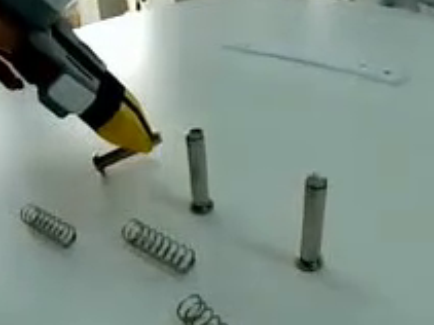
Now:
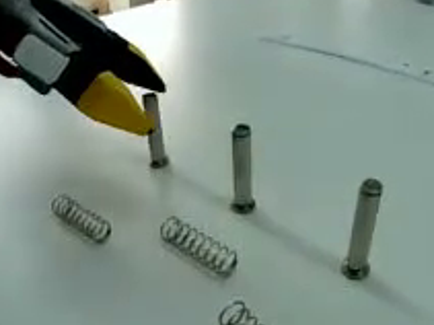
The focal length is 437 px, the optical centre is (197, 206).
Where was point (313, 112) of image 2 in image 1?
[272, 115]
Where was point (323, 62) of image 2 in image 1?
[284, 67]
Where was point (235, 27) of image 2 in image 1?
[199, 37]
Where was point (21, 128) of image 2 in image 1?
out of view
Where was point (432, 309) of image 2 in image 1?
[386, 296]
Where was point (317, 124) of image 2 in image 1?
[276, 127]
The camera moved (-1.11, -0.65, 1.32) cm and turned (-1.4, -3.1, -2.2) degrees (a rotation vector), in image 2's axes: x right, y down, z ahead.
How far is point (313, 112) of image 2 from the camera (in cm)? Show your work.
Match in image 1: (272, 115)
Lens distortion: too large to triangulate
Estimated depth ~ 40.3 cm
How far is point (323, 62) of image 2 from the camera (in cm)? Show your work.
Match in image 1: (284, 67)
Lens distortion: too large to triangulate
Estimated depth ~ 52.3 cm
